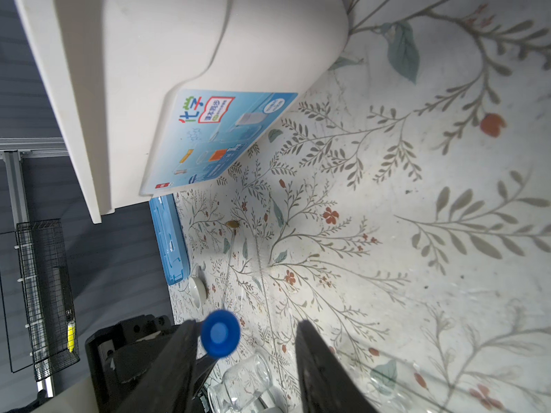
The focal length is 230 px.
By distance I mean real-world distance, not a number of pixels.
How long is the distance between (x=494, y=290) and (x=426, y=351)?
5.7 centimetres

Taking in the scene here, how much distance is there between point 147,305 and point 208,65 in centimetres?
89.6

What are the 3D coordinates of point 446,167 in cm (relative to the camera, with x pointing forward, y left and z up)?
(13.9, -9.2, 2.0)

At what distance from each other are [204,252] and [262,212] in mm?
231

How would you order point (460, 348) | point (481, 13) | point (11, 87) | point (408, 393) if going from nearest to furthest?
point (481, 13)
point (460, 348)
point (408, 393)
point (11, 87)

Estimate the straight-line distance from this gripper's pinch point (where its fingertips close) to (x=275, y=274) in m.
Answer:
0.19

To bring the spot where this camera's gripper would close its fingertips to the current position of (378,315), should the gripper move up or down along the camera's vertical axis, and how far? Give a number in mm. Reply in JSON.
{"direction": "down", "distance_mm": 27}

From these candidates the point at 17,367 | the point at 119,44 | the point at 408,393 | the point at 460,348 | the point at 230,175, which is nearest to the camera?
the point at 119,44

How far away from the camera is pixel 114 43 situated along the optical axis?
0.266 ft

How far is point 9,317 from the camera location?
55.7cm

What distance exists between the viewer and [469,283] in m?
0.14

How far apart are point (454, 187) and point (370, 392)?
164 millimetres

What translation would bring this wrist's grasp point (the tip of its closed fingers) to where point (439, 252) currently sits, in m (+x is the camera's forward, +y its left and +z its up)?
(0.054, -0.107, 0.023)

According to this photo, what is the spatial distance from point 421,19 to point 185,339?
0.19 m

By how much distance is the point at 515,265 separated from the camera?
0.414ft

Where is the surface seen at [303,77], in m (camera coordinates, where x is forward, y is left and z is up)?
(0.168, -0.019, 0.087)

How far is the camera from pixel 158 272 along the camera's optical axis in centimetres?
83.1

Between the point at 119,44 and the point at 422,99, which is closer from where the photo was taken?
the point at 119,44

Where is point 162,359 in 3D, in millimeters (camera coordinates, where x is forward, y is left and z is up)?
(67, 35, -44)

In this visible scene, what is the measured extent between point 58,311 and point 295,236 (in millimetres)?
794

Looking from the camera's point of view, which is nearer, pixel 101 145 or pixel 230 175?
pixel 101 145

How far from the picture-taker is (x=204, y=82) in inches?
5.00

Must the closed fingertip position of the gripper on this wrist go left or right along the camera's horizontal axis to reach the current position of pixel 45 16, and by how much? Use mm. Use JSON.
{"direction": "left", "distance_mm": 52}

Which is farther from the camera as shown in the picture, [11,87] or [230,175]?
[11,87]

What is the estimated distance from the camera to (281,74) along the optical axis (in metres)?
0.15

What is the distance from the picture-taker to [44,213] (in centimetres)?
64.1

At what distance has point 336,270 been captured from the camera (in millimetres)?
208
